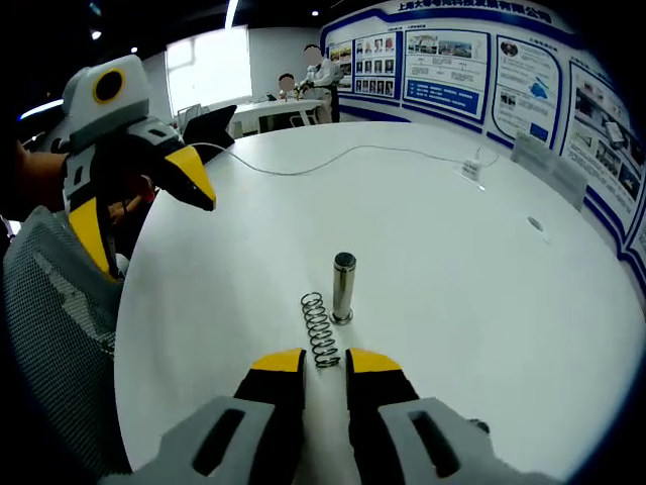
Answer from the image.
Depth reading at the surface at (284, 326)?
14.1 centimeters
camera to the surface at (404, 115) distance pls
230.7 centimeters
What's the range from the camera to the surface at (386, 223)?
22.7 centimeters
What's the straight distance from the surface at (404, 115) over to the surface at (226, 388)?
310.1 centimeters
How long would a straight line from the surface at (174, 134) to the surface at (326, 224) be?
17.0 centimeters
Is the surface at (403, 290) out past 9 centimeters from the camera?
Yes
